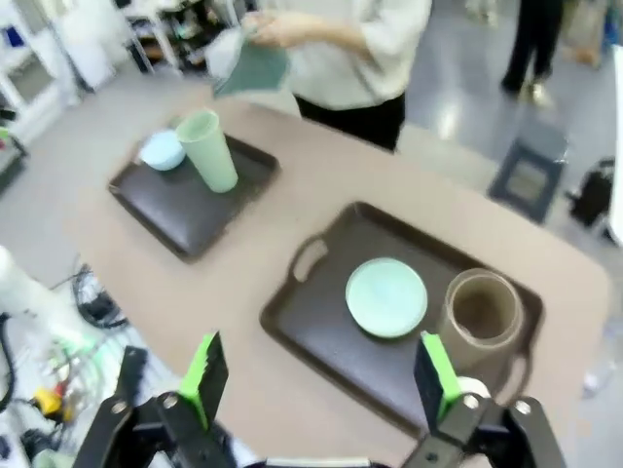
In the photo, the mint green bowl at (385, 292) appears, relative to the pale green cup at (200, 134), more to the right.
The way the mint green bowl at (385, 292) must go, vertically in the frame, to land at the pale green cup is up.
